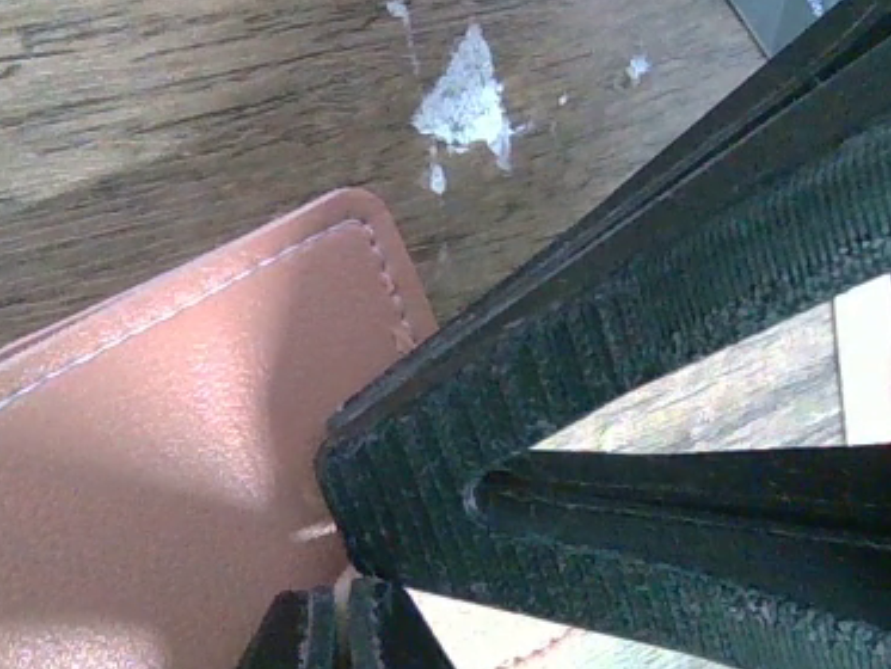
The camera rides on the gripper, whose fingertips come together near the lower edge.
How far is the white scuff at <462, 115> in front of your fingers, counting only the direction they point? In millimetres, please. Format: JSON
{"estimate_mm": 51}
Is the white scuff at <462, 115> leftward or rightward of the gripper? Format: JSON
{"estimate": "right"}
